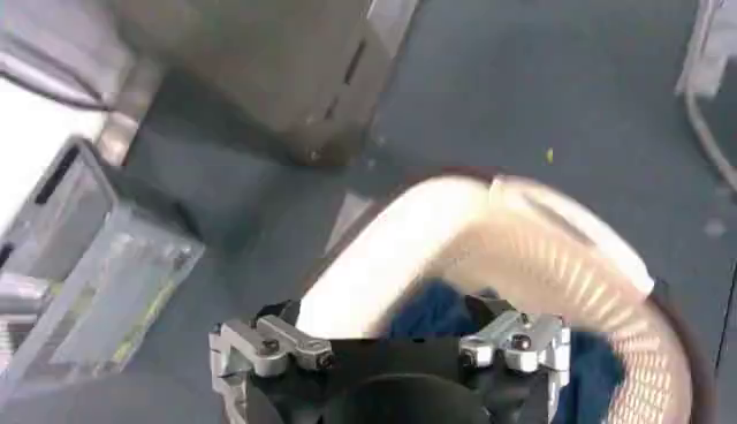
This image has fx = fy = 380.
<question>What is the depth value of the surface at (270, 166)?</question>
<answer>I'd estimate 53.5 centimetres.</answer>
